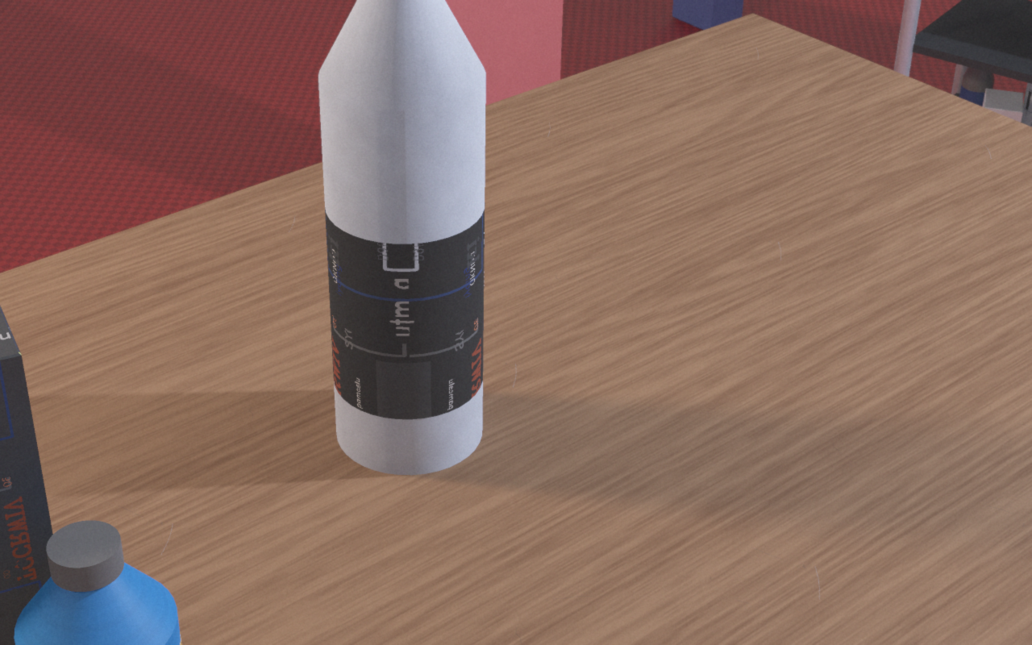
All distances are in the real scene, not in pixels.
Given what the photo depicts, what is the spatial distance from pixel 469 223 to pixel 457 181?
0.102 ft

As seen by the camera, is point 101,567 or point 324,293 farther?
point 324,293

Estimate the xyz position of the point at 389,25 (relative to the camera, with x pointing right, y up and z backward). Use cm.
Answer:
(-6.4, 14.9, -81.7)

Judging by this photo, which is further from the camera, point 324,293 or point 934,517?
point 324,293

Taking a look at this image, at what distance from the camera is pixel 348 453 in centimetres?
95.9

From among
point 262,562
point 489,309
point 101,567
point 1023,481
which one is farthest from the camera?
point 489,309

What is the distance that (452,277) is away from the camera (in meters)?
0.885

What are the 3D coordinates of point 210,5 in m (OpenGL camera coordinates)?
(-0.605, 0.629, -3.231)

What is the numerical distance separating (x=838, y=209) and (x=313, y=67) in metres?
1.906

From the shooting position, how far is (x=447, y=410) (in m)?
0.931

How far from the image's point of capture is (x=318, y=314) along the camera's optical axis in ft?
3.576

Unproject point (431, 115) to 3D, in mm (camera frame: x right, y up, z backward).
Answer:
(-43, 105, -826)

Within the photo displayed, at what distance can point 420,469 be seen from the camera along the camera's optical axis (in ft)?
3.103

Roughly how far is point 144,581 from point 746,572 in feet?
1.114

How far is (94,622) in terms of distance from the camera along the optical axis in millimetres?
670

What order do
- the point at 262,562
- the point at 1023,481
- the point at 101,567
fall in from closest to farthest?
1. the point at 101,567
2. the point at 262,562
3. the point at 1023,481

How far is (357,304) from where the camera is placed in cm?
89.2

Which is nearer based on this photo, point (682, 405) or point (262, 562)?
point (262, 562)

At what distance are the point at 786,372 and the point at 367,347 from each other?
0.291 meters

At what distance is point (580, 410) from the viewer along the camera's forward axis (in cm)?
100.4

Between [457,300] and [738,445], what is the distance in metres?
0.203

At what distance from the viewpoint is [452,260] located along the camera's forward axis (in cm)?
87.9

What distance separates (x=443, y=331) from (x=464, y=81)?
0.474 ft
